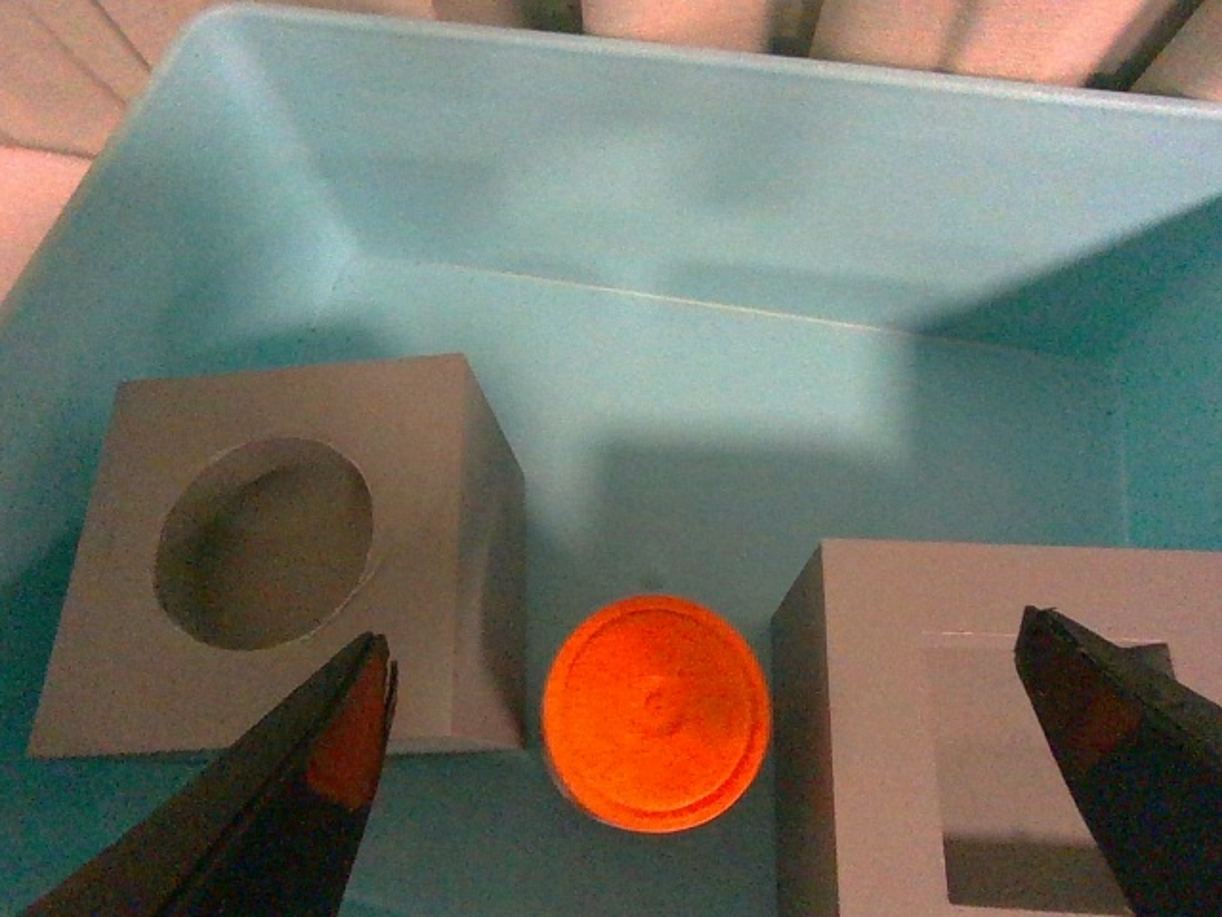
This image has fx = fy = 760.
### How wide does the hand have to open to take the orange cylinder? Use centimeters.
4.8 cm

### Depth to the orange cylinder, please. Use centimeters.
15.9 cm

